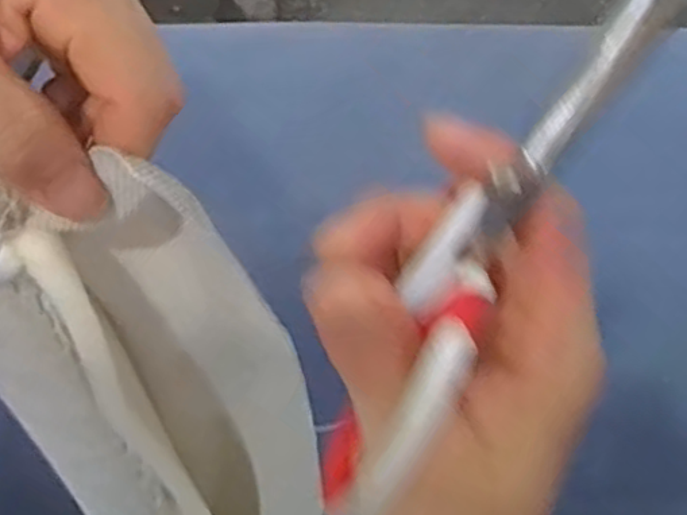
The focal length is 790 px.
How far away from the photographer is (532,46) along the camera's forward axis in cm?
92.2

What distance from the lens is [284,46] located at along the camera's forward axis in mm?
967

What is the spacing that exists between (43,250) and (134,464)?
6.67 inches

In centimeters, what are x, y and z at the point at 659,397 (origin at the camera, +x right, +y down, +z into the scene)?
(27.3, 12.1, 66.2)

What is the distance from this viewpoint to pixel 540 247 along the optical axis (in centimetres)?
22.0

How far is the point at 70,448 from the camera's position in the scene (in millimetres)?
371

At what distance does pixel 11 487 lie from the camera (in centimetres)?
63.3

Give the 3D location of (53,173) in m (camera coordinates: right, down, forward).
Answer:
(-0.087, -0.026, 0.251)

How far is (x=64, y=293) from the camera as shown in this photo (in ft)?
0.90

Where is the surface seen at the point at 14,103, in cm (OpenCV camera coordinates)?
(-9.3, -4.4, 23.7)

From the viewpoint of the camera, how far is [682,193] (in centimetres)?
81.8

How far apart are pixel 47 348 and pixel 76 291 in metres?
0.05

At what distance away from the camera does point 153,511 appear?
0.43m

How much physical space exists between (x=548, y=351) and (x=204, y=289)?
14.9 cm

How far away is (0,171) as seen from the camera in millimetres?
244
